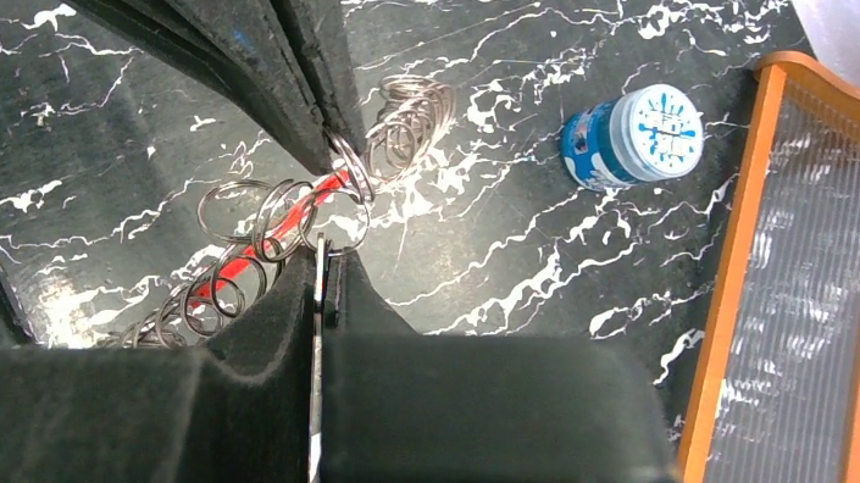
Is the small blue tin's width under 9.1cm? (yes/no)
yes
